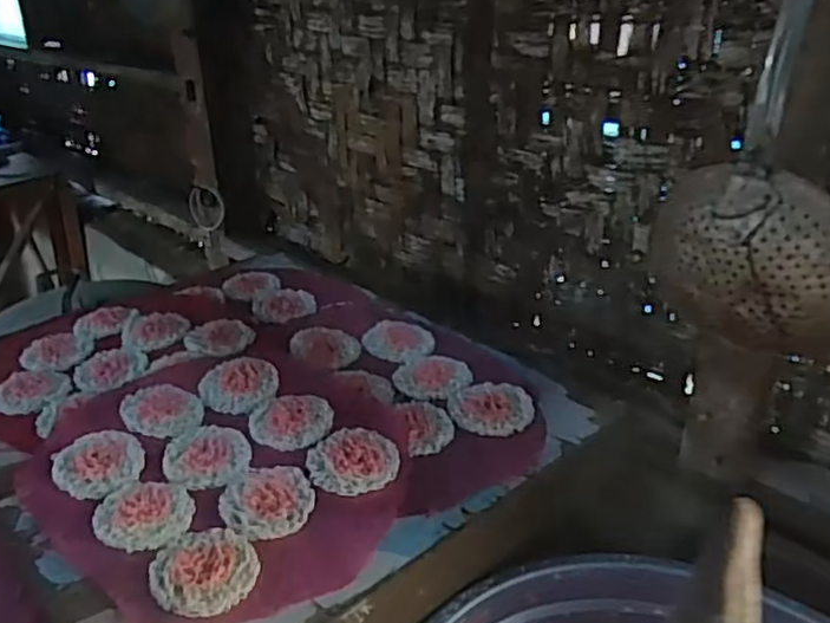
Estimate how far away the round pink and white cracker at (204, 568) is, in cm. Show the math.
Endpoints: (147, 573), (260, 573)
Physical size ≈ 8.5 cm
Apparent size = 260 − 147 = 113 px
Focal length ≈ 740 px
Depth = focal length × physical size / apparent size = 740 × 8.5 / 113 = 55.7 cm
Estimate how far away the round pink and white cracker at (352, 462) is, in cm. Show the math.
Endpoints: (304, 462), (401, 462)
Physical size ≈ 8.5 cm
Apparent size = 401 − 304 = 97 px
Depth = focal length × physical size / apparent size = 740 × 8.5 / 97 = 64.8 cm
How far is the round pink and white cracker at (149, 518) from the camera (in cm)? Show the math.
Endpoints: (91, 524), (195, 509)
Physical size ≈ 8.7 cm
Apparent size = √((195 − 91)² + (524 − 509)²) = 105 px
Depth = focal length × physical size / apparent size = 740 × 8.7 / 105 = 61.3 cm
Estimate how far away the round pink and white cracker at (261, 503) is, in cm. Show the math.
Endpoints: (218, 505), (315, 505)
Physical size ≈ 8.2 cm
Apparent size = 315 − 218 = 97 px
Depth = focal length × physical size / apparent size = 740 × 8.2 / 97 = 62.6 cm
